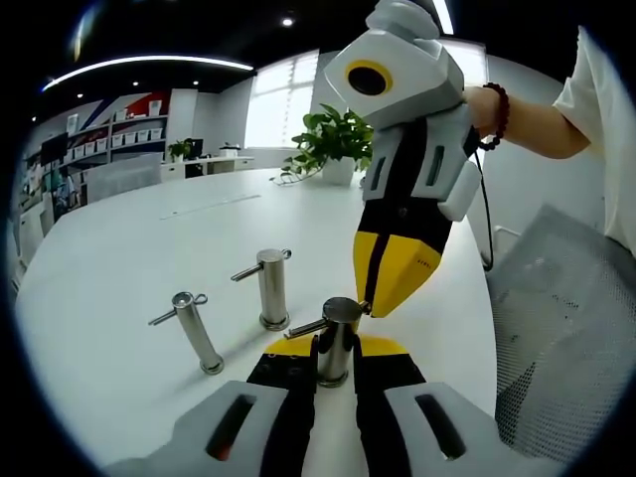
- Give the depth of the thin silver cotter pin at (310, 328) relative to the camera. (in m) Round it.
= 0.10
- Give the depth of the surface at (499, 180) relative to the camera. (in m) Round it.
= 1.72
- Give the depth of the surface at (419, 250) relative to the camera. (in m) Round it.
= 0.10
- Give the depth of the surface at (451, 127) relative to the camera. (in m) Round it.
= 0.09
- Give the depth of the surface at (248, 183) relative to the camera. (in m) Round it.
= 0.76
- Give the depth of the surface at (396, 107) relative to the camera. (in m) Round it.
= 0.10
